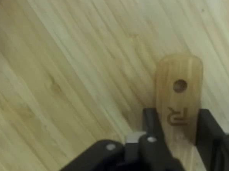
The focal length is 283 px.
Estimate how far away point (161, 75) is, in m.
0.156
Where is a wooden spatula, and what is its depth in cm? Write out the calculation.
Pixel: (179, 69)
Opposite edges: (157, 110), (197, 114)
Span in the image = sqrt((197 - 157)**2 + (114 - 110)**2) = 40 px
Actual span ~ 2.3 cm
Depth = focal length * actual span / span in the image = 283 * 2.3 / 40 = 16.3 cm
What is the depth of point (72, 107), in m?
0.177
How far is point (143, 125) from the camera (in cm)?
15.7
